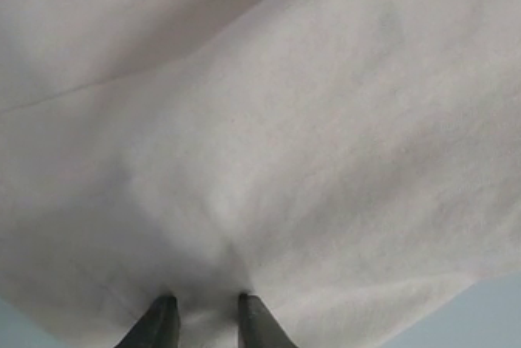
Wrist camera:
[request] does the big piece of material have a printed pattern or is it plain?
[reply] plain, with soft creases
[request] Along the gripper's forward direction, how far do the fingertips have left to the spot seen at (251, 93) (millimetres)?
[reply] 16
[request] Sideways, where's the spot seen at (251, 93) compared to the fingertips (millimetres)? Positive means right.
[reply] 10
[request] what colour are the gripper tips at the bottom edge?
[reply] dark grey or black
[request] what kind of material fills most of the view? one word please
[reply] fabric
